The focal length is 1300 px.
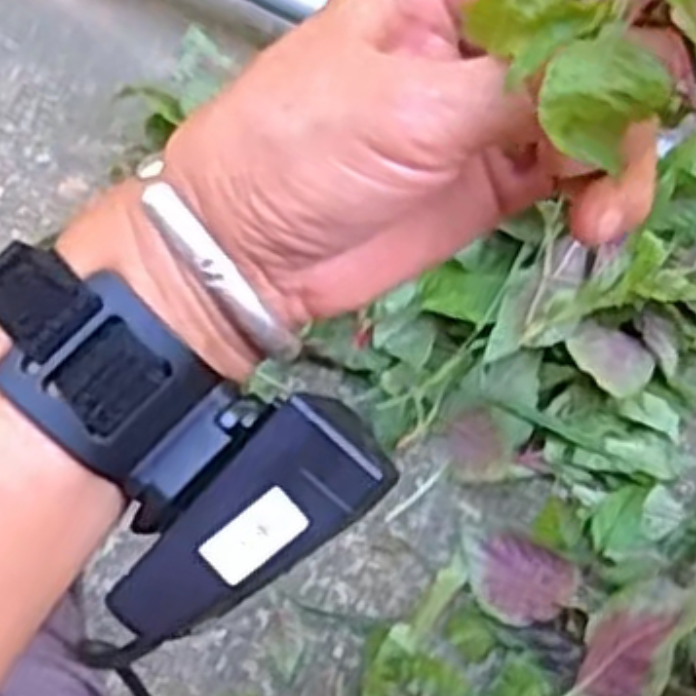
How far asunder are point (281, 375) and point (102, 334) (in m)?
0.43

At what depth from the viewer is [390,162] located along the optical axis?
0.28 m

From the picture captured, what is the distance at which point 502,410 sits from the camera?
682 mm

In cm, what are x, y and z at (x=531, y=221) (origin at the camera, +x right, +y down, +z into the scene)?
(9.7, -6.7, 67.8)

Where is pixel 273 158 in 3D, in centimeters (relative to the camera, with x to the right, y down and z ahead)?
(-1.6, -4.2, 29.1)

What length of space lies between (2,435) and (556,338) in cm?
41.1

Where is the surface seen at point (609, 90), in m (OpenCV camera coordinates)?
(0.053, -0.052, 0.257)

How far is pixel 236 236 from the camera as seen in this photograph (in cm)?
30.1

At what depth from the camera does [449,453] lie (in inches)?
27.57

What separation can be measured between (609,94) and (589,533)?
0.44m

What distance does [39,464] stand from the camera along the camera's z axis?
30.0 cm

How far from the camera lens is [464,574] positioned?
0.68 metres

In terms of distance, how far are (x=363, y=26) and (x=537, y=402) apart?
412mm

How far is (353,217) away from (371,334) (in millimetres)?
403

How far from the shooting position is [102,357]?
0.30 m

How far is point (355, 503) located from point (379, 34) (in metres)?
0.11

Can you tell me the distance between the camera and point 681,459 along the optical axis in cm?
68.0

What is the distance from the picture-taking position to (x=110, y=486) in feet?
1.04
